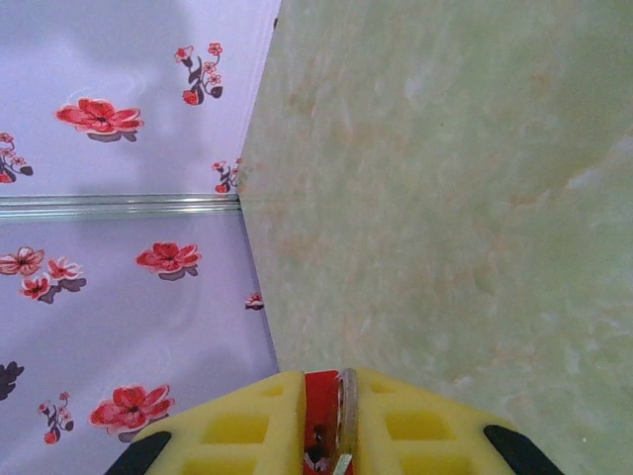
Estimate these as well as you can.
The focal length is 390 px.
Is the thin metal strip located at column 347, row 401 more remote from the camera than the spot at column 466, row 196? Return a boolean. False
The spot at column 349, row 220 vs the spot at column 136, row 137: is the first one farther from the camera? Return a boolean. False
Of the spot at column 125, row 240 and the spot at column 585, row 169, which is a longer way from the camera? spot at column 125, row 240
Is the spot at column 505, row 147 less than 480 millimeters out from the lens? Return a boolean. True
Tell me the distance between the spot at column 466, row 196 and the spot at column 585, row 169. (Unit: millimeters) Leave out the unit. 76
Check: the spot at column 269, row 256 nearer than 400 millimeters to camera? Return a boolean. False
